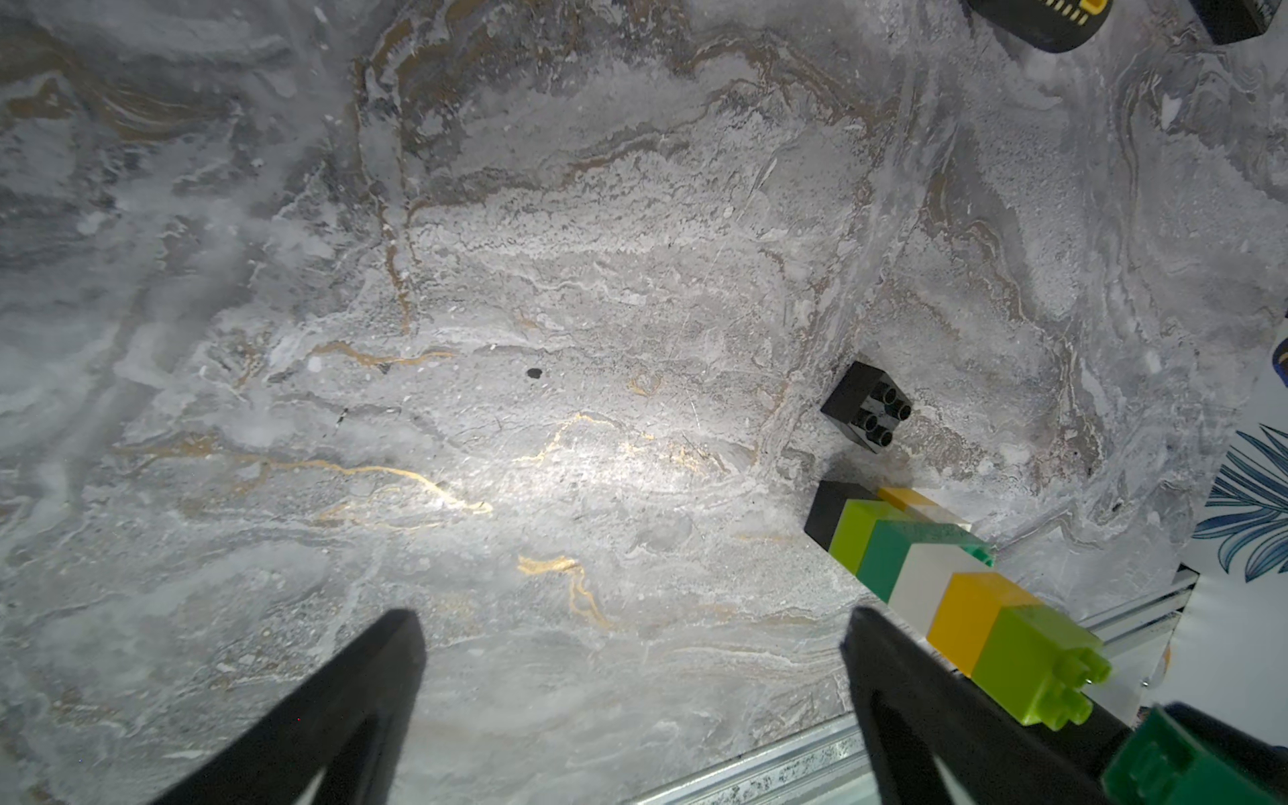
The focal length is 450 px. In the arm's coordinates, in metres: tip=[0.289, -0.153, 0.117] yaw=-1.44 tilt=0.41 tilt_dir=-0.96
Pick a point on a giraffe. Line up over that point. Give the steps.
Giraffe: pixel (928, 578)
Going straight down, the gripper lands at: (542, 439)
Offset right in the image: about 0.154 m
Offset up in the image: about -0.059 m
Image right, in the arm's axes = (cos(yaw), sin(yaw)) = (cos(-1.44), sin(-1.44)) = (0.130, -0.991)
Image up, in the arm's axes = (-sin(yaw), cos(yaw)) = (0.991, 0.130)
Move = offset right * image right + offset up * image up = 0.154 * (0.130, -0.991) + (-0.059) * (0.991, 0.130) = (-0.038, -0.160) m
Goal = tip + move = (0.289, -0.153) + (-0.038, -0.160) = (0.251, -0.313) m
Distance to move = sqrt((-0.038)^2 + (-0.160)^2) = 0.164 m
Lined up already (within 0.02 m)? 0.164 >= 0.02, so no
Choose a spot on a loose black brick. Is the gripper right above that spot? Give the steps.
Loose black brick: pixel (867, 411)
Going straight down, the gripper lands at: (542, 439)
Offset right in the image: about 0.160 m
Offset up in the image: about -0.002 m
Image right, in the arm's axes = (cos(yaw), sin(yaw)) = (cos(-1.44), sin(-1.44)) = (0.130, -0.991)
Image up, in the arm's axes = (-sin(yaw), cos(yaw)) = (0.991, 0.130)
Move = offset right * image right + offset up * image up = 0.160 * (0.130, -0.991) + (-0.002) * (0.991, 0.130) = (0.019, -0.159) m
Goal = tip + move = (0.289, -0.153) + (0.019, -0.159) = (0.308, -0.312) m
Distance to move = sqrt(0.019^2 + (-0.159)^2) = 0.160 m
Lined up (within 0.02 m)? 0.160 >= 0.02, so no
